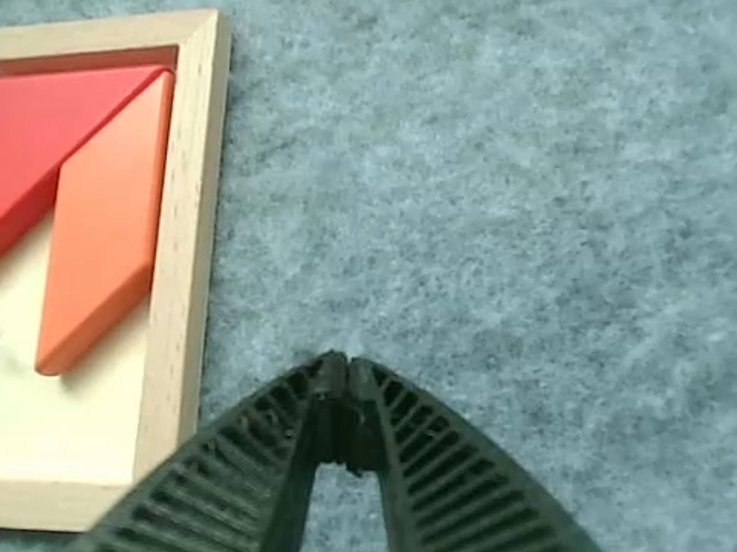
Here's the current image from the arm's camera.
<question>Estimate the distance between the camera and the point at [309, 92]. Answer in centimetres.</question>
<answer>16.5cm</answer>
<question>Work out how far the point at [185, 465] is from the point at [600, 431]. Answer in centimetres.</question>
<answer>8.0cm</answer>
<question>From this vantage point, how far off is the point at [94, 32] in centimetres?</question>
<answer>17.2cm</answer>
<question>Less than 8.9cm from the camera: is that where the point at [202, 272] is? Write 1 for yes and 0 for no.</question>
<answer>0</answer>
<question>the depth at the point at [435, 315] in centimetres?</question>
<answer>14.5cm</answer>
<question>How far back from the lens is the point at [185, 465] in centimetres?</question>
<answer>9.5cm</answer>
